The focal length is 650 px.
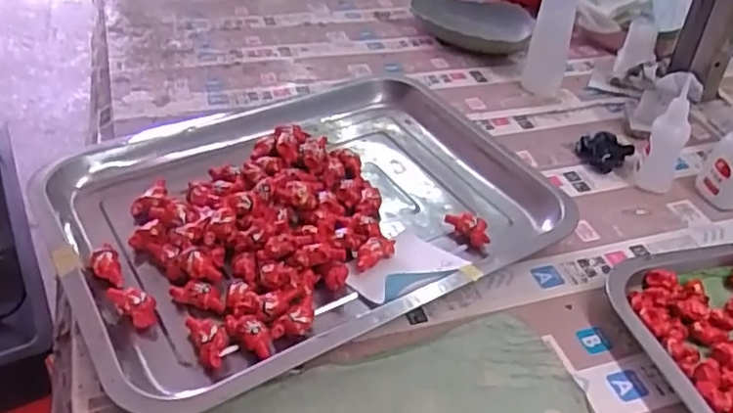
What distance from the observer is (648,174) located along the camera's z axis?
21.59 inches

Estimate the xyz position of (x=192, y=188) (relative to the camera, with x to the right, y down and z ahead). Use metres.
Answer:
(-0.133, -0.014, 0.498)

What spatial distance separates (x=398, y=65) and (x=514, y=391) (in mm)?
422

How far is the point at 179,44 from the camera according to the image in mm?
723

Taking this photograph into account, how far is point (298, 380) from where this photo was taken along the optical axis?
38.6 centimetres

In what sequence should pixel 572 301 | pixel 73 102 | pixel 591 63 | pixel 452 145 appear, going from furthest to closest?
pixel 73 102 → pixel 591 63 → pixel 452 145 → pixel 572 301

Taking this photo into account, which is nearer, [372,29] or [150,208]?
[150,208]

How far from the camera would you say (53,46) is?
2368mm

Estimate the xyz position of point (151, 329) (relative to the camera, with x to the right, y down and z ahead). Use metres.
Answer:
(-0.133, 0.076, 0.405)

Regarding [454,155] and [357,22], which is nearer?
[454,155]

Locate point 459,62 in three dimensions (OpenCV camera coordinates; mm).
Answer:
(103, -159, 718)

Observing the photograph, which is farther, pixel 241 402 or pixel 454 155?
pixel 454 155

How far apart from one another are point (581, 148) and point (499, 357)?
0.248 metres

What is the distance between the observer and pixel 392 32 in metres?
0.780

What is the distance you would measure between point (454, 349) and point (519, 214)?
141 millimetres

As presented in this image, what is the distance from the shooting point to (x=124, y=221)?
18.79 inches

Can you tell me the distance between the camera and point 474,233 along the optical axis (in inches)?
18.87

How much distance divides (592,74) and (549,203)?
27.1 cm

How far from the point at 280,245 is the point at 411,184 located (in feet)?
0.475

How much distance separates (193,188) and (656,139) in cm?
37.1

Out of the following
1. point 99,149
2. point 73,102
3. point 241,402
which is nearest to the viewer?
point 241,402

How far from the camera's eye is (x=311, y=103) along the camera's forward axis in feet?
1.924

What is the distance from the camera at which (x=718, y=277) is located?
0.465 meters
